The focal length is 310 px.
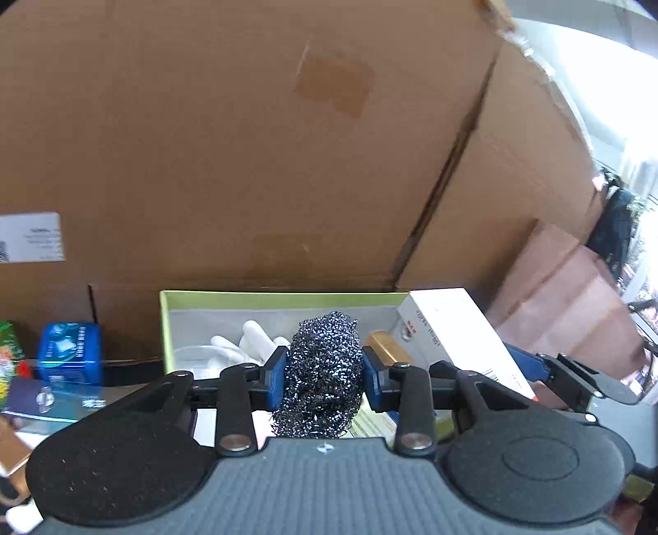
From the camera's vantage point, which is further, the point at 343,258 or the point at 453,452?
the point at 343,258

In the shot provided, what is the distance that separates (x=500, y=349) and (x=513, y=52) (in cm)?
33.3

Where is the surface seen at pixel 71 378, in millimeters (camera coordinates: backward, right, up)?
(-169, -197, -78)

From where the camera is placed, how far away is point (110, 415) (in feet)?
0.197

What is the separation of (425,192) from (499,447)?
302 millimetres

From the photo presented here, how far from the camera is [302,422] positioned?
116 mm

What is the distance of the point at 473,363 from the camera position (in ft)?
0.559

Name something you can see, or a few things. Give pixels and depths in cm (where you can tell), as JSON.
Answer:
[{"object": "gold box", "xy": [385, 348]}, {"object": "open green-rimmed box", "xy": [272, 294], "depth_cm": 26.8}, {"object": "blue tissue pack", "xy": [70, 352], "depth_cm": 17.4}, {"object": "dark steel wool scrubber", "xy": [325, 371], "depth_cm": 12.3}]

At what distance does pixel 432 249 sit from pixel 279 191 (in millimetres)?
222

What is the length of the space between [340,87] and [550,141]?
0.386 metres

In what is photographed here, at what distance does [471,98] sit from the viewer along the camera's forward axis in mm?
256

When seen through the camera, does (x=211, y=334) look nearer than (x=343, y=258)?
Yes

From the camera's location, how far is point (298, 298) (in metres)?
0.283

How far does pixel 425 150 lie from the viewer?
0.276 meters

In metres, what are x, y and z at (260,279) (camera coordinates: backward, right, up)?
(-0.279, -0.058, 0.000)

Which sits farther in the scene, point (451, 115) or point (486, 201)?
point (486, 201)

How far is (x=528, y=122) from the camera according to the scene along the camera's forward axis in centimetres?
30.4

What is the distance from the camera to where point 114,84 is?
124mm
